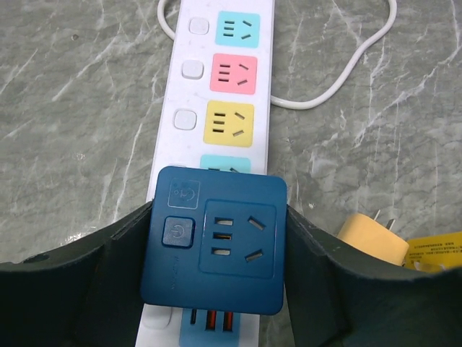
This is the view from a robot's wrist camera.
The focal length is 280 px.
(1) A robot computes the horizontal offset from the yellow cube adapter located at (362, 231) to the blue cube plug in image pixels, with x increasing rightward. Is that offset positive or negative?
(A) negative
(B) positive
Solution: A
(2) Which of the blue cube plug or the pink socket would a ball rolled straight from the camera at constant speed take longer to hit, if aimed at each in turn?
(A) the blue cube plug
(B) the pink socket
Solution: B
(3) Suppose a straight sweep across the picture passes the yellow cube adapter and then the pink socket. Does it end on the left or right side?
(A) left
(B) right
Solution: A
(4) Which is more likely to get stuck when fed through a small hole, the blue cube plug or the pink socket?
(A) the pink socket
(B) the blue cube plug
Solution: B
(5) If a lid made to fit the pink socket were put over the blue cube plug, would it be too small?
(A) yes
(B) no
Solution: A
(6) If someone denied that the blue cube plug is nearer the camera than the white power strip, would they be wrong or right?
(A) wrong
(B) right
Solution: A
